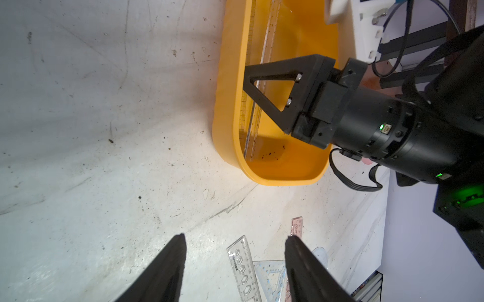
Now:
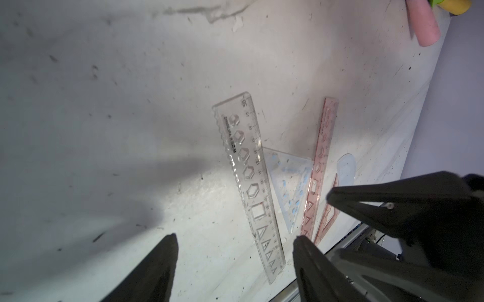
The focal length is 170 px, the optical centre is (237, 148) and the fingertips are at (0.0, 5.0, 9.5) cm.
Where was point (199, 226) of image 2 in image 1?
out of view
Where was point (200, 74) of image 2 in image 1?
[221, 236]
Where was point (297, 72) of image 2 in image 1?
[272, 214]
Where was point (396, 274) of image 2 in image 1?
out of view
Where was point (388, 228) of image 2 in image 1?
out of view
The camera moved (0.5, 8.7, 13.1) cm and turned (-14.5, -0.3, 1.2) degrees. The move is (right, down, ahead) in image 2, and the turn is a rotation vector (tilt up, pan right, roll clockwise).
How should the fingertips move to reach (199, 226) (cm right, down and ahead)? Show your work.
Match in image 1: out of view, so can't triangulate
Depth ≈ 12.5 cm
Right of the camera ≈ -2.8 cm
Down from the camera ≈ 5.4 cm
From the fingertips = (right, down, depth) - fingertips = (-2.8, 5.4, 12.5) - (0.0, 5.0, 9.5) = (-2.8, 0.4, 3.0) cm
Between the fingers? no
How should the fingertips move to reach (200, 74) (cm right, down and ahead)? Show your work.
Match in image 1: (221, 236)
Lens distortion: small, but non-square pixels can throw off triangulation
Depth ≈ 9.9 cm
Right of the camera ≈ -2.2 cm
Down from the camera ≈ -4.1 cm
From the fingertips = (right, down, depth) - fingertips = (-2.2, -4.1, 9.9) - (0.0, 5.0, 9.5) = (-2.2, -9.1, 0.4) cm
Between the fingers? no
